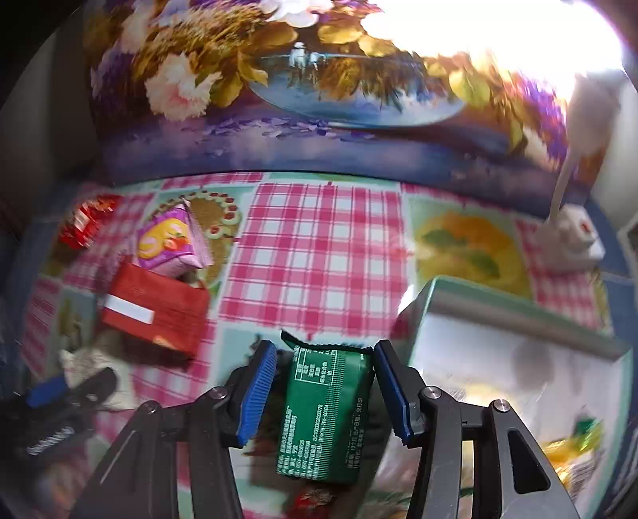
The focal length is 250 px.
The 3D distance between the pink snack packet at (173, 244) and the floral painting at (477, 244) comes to 23.0 centimetres.
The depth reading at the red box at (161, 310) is 12.0 centimetres.
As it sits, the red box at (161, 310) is 5.0 centimetres tall.
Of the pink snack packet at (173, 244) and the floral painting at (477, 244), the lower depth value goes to the pink snack packet.
